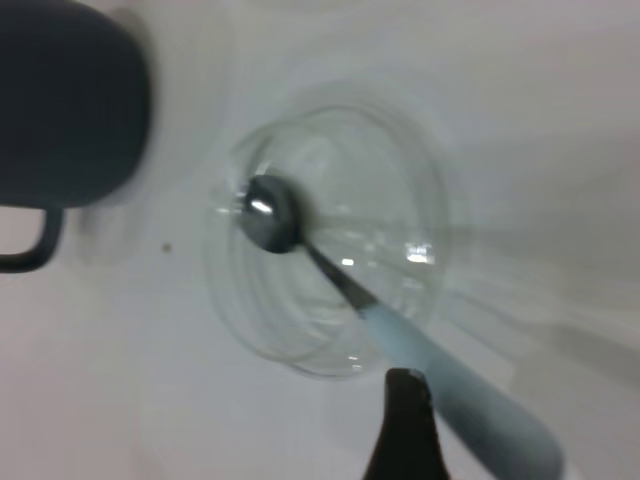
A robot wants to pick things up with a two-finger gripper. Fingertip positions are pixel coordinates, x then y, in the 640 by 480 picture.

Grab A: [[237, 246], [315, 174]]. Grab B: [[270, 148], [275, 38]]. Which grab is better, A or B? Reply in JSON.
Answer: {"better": "A", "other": "misses"}

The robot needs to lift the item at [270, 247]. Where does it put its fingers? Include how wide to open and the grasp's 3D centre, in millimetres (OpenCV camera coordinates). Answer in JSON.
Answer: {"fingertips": [[275, 282], [278, 146]], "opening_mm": 47, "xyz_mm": [-13, -11, 212]}

